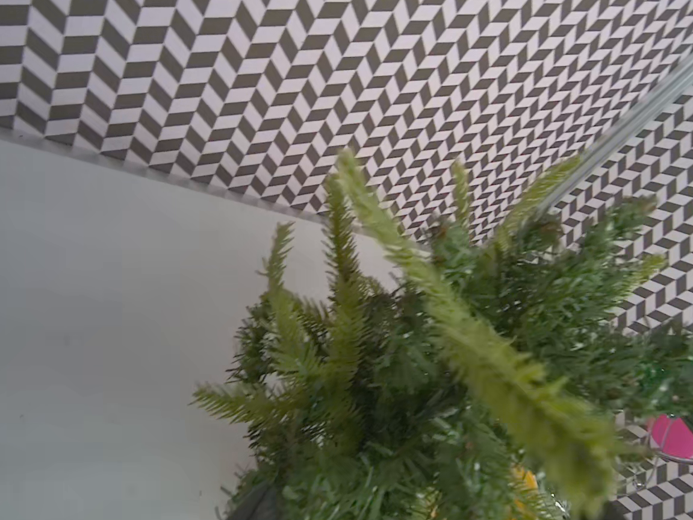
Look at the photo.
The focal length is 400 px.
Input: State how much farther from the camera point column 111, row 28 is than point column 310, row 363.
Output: 8.7 inches.
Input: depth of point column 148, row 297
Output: 18.6 inches.
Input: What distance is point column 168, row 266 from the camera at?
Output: 19.9 inches.
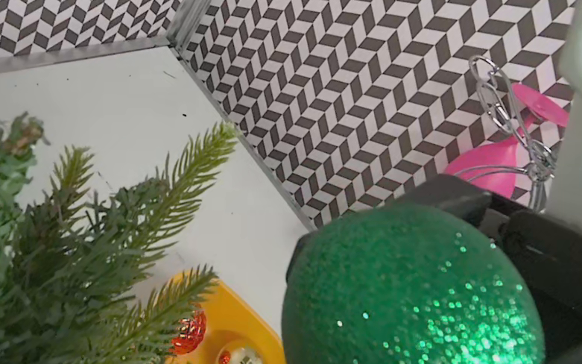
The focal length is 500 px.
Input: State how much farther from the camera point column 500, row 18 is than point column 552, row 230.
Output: 17.6 inches.
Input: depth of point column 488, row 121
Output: 26.5 inches.
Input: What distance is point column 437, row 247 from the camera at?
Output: 4.7 inches.
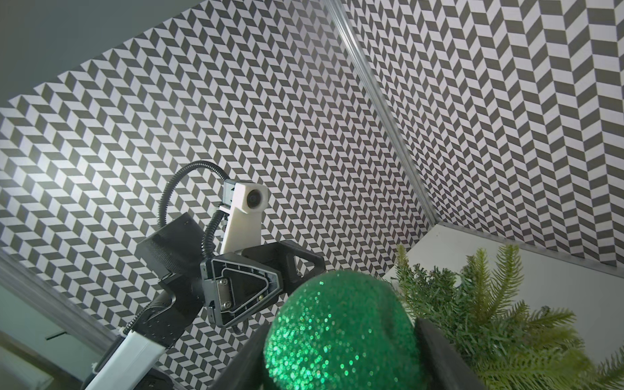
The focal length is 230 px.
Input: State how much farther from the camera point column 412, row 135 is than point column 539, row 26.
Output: 15.0 inches.
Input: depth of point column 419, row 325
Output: 3.2 inches.
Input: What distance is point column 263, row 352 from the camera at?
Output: 3.1 inches.
